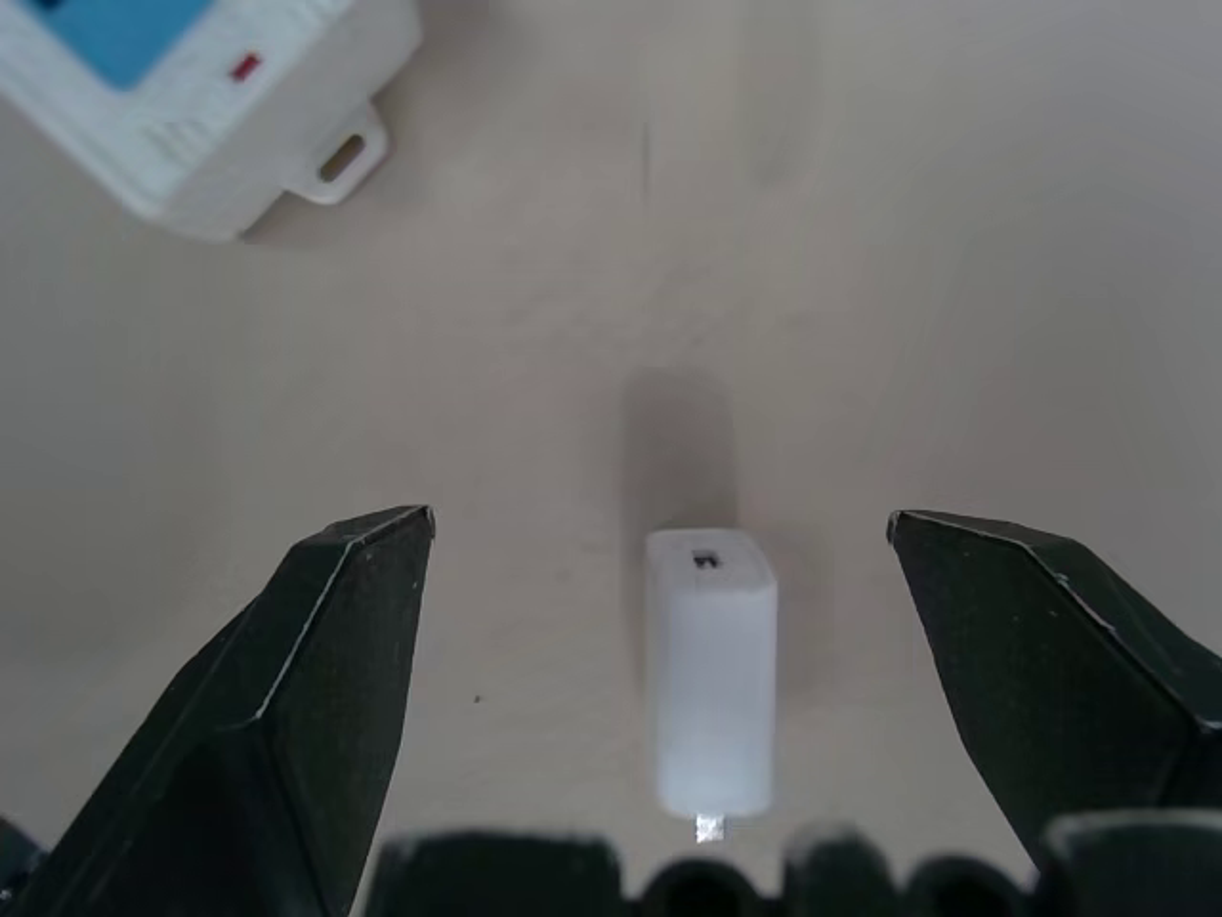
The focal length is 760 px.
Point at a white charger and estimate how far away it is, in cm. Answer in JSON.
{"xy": [711, 669], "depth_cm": 13.9}
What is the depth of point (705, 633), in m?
0.138
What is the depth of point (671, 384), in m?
0.157
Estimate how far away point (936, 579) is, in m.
0.093
